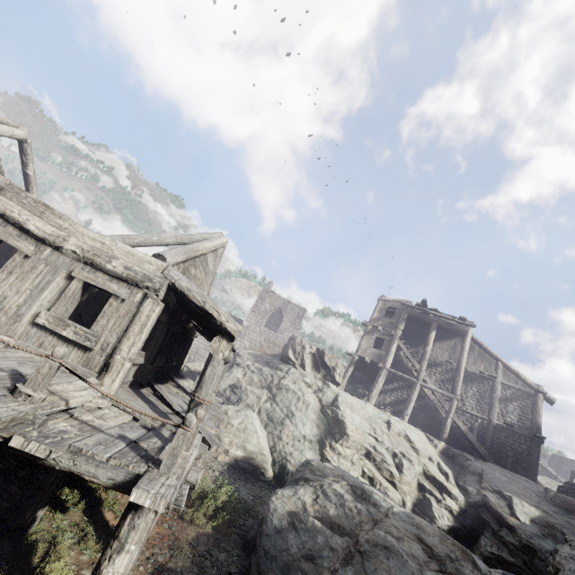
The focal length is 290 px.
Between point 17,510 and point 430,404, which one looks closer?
point 17,510

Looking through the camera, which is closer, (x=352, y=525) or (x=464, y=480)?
(x=352, y=525)

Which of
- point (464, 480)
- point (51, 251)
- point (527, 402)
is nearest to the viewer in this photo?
point (51, 251)

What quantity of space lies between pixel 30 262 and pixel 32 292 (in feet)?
2.48

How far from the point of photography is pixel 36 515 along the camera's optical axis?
5.32 metres

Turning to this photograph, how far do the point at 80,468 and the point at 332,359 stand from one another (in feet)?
51.8

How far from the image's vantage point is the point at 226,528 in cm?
822

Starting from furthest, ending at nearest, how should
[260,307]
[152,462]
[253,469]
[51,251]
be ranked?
[260,307] > [253,469] > [51,251] > [152,462]

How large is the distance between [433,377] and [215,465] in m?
17.3

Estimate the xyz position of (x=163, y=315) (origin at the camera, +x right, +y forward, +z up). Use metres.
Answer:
(-3.53, 8.16, -0.80)

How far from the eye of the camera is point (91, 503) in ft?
21.8

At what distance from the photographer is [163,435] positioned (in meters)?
5.73

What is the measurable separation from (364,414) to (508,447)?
36.1ft

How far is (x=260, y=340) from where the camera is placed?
32625 mm

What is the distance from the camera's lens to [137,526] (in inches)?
147

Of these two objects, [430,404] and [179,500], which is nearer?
[179,500]

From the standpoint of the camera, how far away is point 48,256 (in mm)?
6762

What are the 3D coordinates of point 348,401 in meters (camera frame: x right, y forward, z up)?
(3.35, 15.87, -6.27)

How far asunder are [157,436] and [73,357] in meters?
2.62

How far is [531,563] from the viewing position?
35.1ft

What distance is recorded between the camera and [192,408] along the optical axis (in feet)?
21.0

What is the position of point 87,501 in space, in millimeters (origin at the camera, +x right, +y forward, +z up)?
(-4606, 6625, -4938)

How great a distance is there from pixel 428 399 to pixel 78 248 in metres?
23.1
